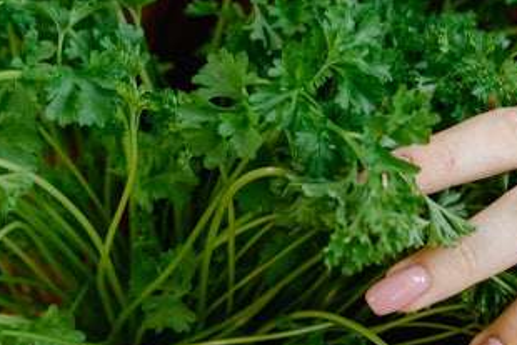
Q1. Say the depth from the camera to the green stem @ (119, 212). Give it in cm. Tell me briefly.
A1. The camera is 32.8cm from the green stem @ (119, 212).

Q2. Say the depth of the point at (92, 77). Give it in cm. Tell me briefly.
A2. The camera is 31.0cm from the point at (92, 77).

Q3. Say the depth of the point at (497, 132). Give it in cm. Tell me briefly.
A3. The camera is 32.7cm from the point at (497, 132).

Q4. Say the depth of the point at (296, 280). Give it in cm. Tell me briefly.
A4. The camera is 36.5cm from the point at (296, 280).

